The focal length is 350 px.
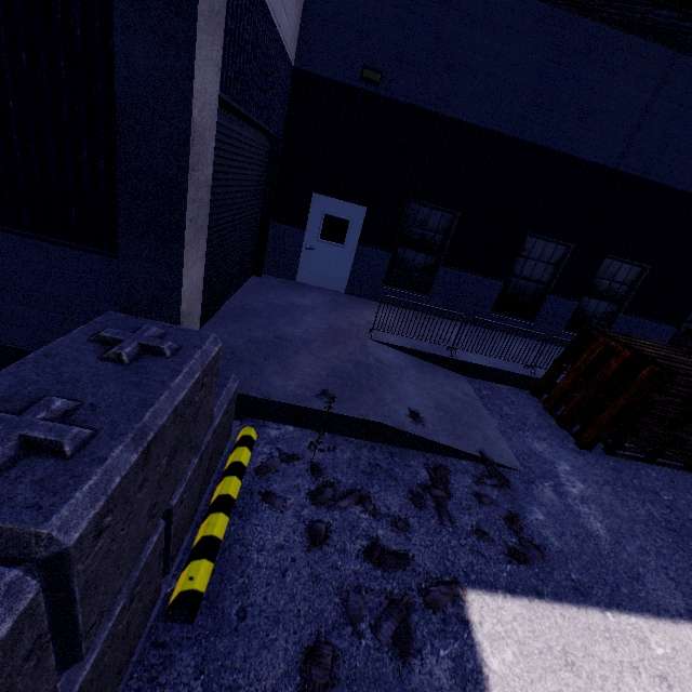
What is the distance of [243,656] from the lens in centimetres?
258

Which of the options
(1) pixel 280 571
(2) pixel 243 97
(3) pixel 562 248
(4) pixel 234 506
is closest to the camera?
(1) pixel 280 571

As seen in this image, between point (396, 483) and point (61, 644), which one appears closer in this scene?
point (61, 644)

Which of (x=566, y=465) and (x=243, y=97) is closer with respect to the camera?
(x=243, y=97)

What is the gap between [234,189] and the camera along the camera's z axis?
6.32 metres

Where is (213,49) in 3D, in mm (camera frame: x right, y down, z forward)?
(-1299, -2910, 3393)

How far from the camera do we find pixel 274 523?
3602 millimetres

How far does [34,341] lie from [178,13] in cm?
406

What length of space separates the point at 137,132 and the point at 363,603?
192 inches

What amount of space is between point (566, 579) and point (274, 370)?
15.0 feet

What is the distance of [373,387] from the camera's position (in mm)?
5855

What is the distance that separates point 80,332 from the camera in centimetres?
248

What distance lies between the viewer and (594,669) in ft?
10.2

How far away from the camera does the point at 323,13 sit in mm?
7672

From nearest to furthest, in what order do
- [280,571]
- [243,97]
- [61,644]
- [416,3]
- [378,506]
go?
[61,644] < [280,571] < [378,506] < [243,97] < [416,3]

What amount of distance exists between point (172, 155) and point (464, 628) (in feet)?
17.2

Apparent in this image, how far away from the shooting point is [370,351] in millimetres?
7133

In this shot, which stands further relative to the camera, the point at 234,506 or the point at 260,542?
the point at 234,506

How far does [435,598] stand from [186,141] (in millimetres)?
5025

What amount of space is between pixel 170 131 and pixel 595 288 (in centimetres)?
1177

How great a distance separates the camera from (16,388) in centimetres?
186

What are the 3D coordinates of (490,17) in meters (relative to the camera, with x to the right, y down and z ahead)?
(3.23, -7.33, 7.73)

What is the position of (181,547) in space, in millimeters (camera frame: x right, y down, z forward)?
(-1550, 1895, 3252)
